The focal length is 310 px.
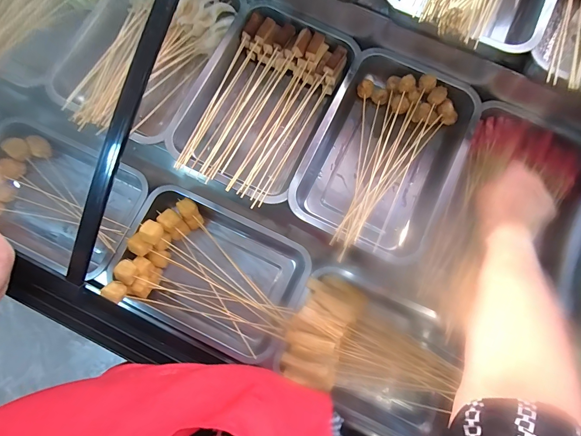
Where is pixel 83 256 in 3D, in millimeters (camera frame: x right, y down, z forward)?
(-253, 48, 378)

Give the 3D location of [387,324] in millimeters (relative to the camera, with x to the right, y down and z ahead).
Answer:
(161, 177, 504)

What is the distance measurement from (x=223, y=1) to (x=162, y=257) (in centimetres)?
44.5

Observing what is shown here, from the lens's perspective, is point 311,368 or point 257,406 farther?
point 311,368

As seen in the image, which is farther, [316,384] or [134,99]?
[316,384]

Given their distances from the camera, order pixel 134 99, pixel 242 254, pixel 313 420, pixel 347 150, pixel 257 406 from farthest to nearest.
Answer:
pixel 242 254 > pixel 347 150 > pixel 134 99 > pixel 313 420 > pixel 257 406

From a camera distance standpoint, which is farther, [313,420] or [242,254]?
[242,254]

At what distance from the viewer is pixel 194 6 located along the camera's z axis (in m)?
0.505

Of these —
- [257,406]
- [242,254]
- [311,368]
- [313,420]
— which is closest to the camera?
[257,406]

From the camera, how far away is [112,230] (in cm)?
55.3

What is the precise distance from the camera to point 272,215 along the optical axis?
1.966ft

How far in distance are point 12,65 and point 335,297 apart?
637 mm

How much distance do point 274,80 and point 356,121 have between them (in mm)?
151

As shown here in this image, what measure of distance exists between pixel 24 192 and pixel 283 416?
648 millimetres

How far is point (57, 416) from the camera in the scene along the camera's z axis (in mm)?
205

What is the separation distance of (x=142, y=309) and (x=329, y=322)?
313mm

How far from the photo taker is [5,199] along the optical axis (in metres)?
0.578

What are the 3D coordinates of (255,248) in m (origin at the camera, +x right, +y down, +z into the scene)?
(-0.067, 0.060, 0.590)

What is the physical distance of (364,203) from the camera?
17.19 inches

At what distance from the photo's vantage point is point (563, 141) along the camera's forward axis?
485mm

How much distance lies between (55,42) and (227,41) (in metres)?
0.302

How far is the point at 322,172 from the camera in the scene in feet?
1.650

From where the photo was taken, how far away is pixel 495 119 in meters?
0.500
